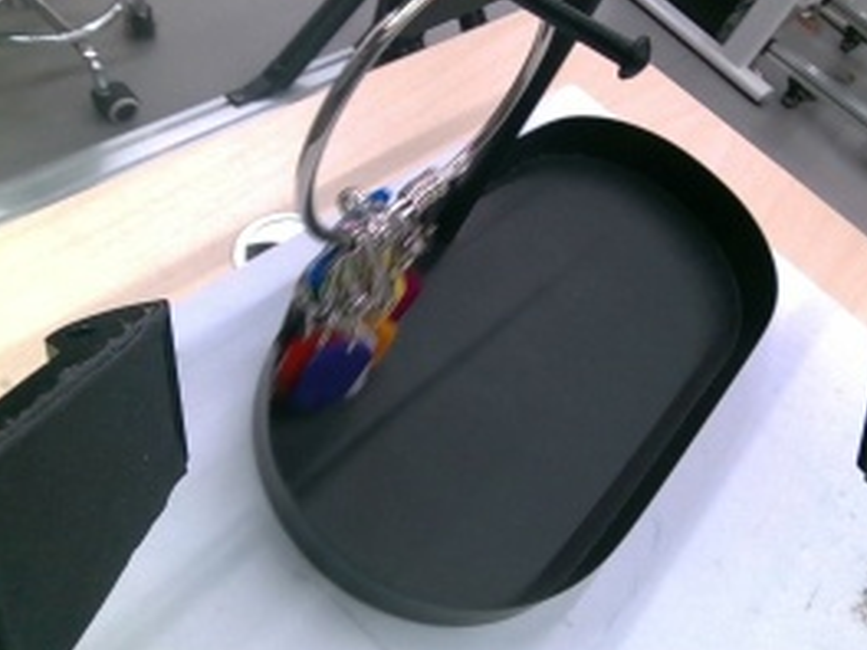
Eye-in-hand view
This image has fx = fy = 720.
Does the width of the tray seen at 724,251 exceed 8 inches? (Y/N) N
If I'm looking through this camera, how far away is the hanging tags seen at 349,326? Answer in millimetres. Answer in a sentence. Looking through the camera, the hanging tags seen at 349,326 is about 223 millimetres away.
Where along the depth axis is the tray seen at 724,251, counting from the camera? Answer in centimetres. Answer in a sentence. The estimated depth of the tray seen at 724,251 from the camera is 40.1 centimetres.
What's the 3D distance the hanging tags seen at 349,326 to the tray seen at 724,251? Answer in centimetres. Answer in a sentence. Measured in 3D, the distance from the hanging tags seen at 349,326 to the tray seen at 724,251 is 25.9 centimetres.
